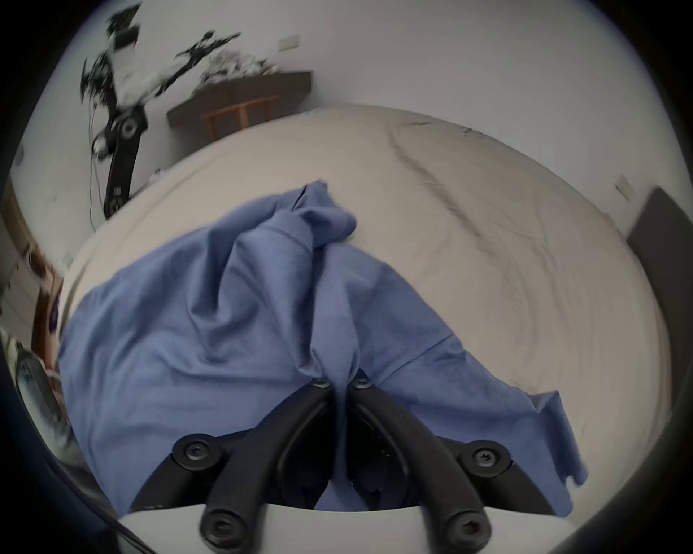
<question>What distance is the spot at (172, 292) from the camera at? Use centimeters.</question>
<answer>13.4 centimeters</answer>
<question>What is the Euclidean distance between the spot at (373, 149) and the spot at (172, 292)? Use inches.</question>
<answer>15.9 inches</answer>
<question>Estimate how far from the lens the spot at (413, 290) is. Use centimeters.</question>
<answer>15.3 centimeters</answer>
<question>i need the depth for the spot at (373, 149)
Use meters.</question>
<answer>0.356 meters</answer>
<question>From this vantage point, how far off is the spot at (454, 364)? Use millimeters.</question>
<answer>118 millimeters</answer>
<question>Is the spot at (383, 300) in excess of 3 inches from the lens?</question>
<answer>Yes</answer>
